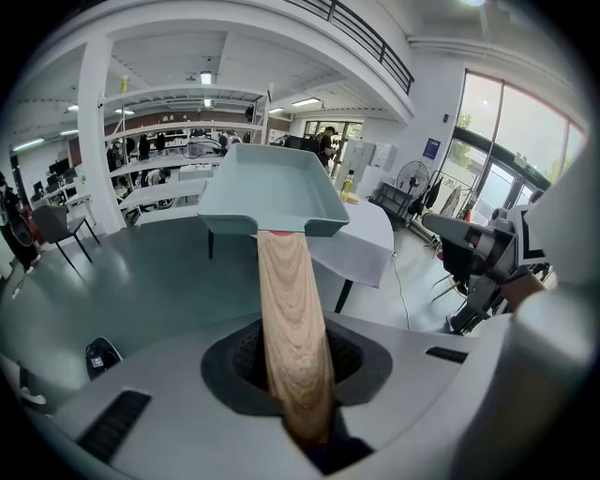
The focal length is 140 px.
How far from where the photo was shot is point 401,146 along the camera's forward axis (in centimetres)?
266.2

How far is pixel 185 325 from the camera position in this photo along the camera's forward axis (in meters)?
0.70

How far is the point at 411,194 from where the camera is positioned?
270.4 centimetres

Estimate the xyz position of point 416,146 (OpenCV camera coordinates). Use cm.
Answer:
(275.2, -222.8, 238.1)

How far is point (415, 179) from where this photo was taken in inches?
82.04

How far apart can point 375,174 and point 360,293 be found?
10.164ft

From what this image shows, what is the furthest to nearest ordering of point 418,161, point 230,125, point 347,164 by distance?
point 347,164 > point 418,161 > point 230,125

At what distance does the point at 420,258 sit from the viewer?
205.8cm

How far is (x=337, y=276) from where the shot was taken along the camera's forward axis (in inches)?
54.61

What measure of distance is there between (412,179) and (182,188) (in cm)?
378.2

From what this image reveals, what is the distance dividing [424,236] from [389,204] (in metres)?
1.19

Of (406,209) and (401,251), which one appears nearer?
(401,251)

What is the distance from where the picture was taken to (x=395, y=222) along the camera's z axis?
116.65 inches

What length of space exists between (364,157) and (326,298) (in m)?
3.72

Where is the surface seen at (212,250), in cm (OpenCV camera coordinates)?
(-78.4, 8.7, 115.1)

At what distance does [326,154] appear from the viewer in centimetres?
244.1

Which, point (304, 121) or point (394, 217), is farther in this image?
point (304, 121)
